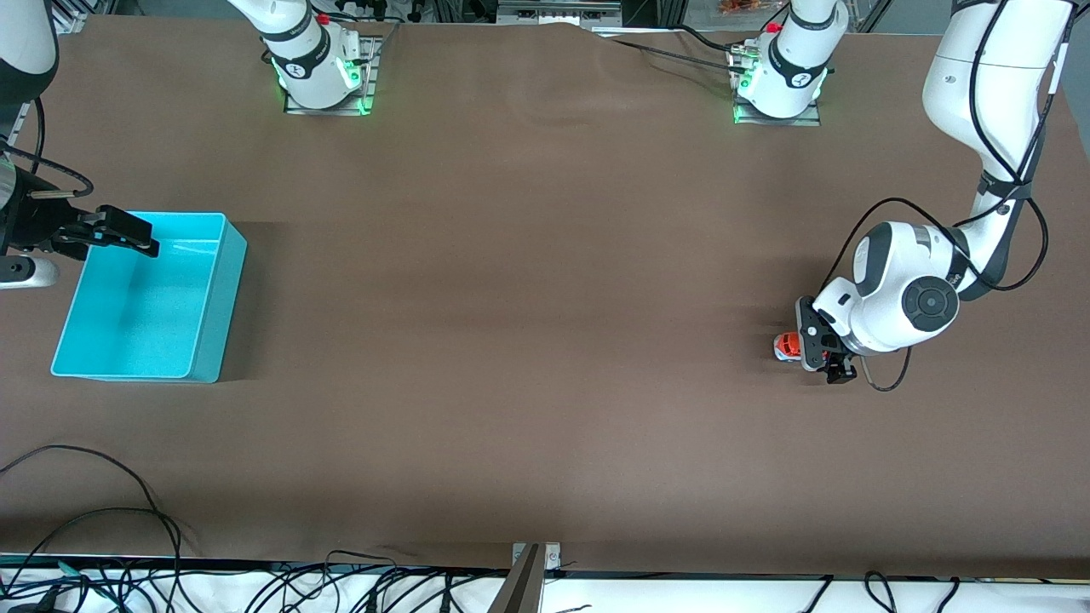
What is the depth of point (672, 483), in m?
0.996
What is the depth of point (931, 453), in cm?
101.6
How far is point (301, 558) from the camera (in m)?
0.960
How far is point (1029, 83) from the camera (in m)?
0.613
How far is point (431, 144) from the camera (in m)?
1.221
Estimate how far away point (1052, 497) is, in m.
0.999
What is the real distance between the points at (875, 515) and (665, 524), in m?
0.374
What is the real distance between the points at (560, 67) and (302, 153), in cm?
60.8
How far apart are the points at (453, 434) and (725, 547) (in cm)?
51.9
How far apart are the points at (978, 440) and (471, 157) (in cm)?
113.6
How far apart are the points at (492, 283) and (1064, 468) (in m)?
1.118
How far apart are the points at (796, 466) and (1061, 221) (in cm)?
81.1
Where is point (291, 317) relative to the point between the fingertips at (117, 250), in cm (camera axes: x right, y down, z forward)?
3.9, 9.3, 39.8
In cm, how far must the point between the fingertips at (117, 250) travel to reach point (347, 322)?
43.2
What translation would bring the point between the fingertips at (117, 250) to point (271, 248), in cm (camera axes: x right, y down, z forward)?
-2.4, -5.0, 44.3
